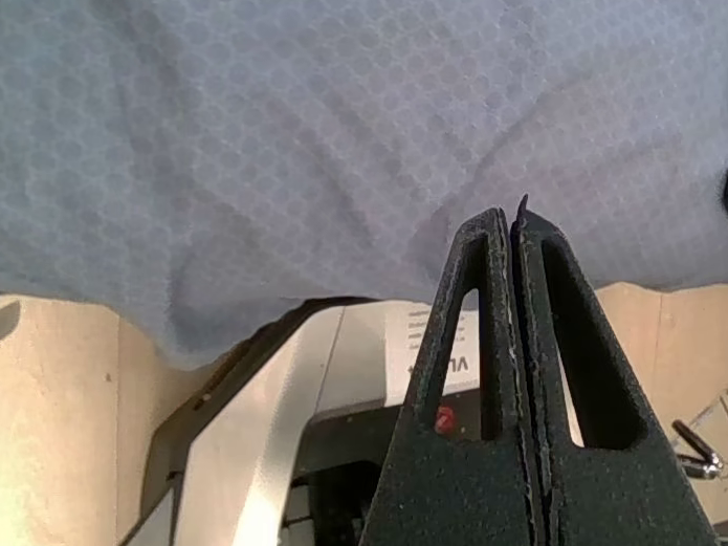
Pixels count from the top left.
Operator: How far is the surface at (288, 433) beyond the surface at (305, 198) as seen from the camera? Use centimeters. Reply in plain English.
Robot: The distance from the camera to the surface at (288, 433) exceeds that to the surface at (305, 198) by 37.2 centimeters.
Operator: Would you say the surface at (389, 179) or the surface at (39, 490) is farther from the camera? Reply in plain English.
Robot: Between the surface at (389, 179) and the surface at (39, 490), the more distant from the lens is the surface at (39, 490).
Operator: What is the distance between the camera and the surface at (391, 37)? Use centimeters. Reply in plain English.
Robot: The range from the camera to the surface at (391, 37) is 22.5 centimeters.
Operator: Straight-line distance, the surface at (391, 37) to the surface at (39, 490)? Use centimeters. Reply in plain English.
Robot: The actual distance between the surface at (391, 37) and the surface at (39, 490) is close to 72.0 centimeters.
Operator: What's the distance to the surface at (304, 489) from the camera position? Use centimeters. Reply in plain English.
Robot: The surface at (304, 489) sits 66.9 centimeters from the camera.
